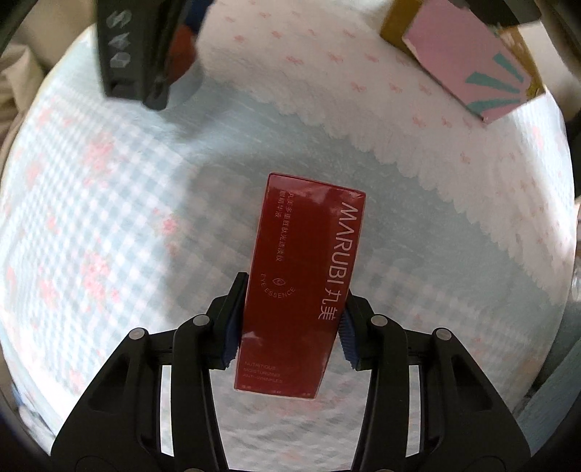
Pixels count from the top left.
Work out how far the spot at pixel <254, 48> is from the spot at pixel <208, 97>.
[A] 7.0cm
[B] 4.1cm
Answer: [A]
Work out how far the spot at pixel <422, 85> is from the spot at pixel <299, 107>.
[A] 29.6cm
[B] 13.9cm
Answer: [B]
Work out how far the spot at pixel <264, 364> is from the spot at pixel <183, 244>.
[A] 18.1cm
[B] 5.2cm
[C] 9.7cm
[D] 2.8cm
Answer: [C]
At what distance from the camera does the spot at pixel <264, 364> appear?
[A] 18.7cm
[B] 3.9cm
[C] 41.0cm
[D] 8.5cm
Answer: [D]
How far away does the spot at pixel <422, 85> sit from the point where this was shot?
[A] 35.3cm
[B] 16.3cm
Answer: [B]
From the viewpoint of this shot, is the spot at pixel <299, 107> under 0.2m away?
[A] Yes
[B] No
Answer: [A]
